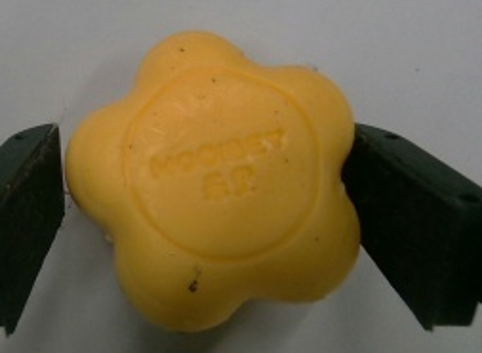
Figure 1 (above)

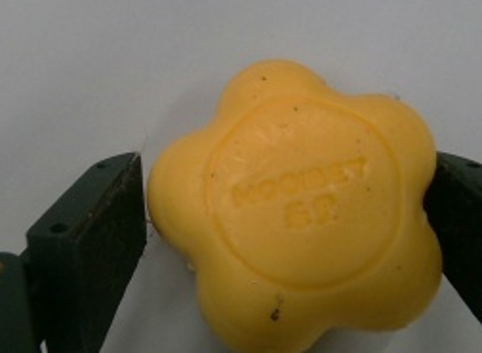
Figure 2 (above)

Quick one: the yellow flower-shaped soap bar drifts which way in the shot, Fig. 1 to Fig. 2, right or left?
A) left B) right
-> B
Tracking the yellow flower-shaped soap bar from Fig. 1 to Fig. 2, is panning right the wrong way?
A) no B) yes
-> A
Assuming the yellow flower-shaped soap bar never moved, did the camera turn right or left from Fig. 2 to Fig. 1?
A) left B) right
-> B
